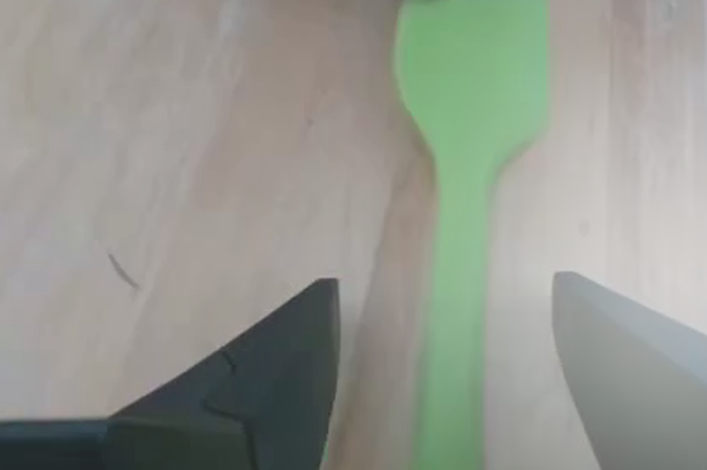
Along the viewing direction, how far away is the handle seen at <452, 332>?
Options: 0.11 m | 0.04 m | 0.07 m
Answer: 0.11 m
